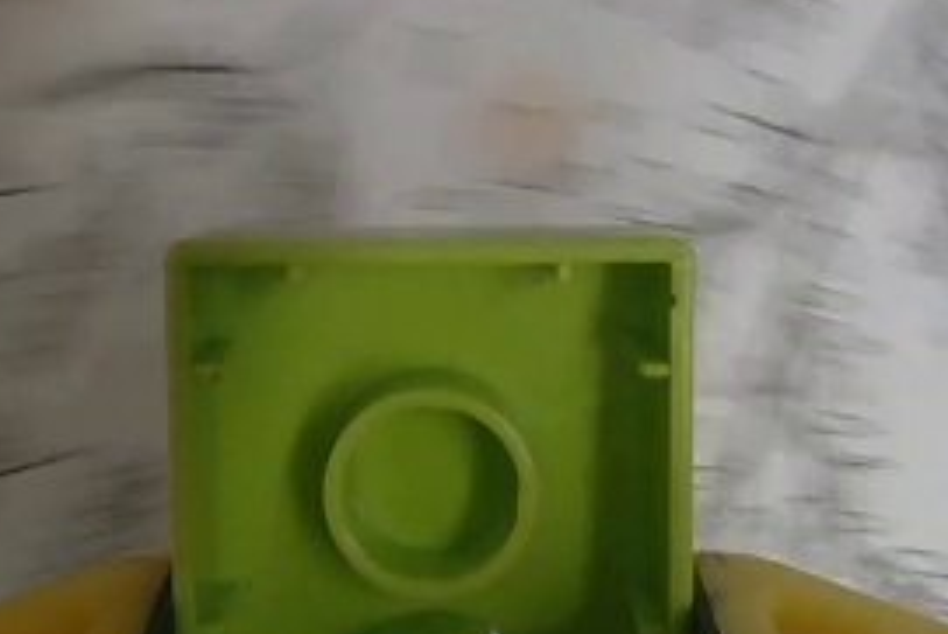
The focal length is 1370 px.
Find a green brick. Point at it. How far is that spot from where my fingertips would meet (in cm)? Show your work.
Where the fingertips would meet: pixel (429, 627), depth ≈ 9.4 cm
Green brick: pixel (435, 492), depth ≈ 8.1 cm
Ahead = object depth − fingertip depth = 8.1 − 9.4 = -1.3 cm
Right of the fingertips ≈ 0.0 cm
Down from the fingertips ≈ -1.3 cm
Distance = √(ahead² + right² + down²) = √((-1.3)² + 0.0² + (-1.3)²) = 1.8 cm
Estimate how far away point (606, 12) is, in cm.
15.2
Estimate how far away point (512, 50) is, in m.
0.15
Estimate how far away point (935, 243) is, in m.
0.14
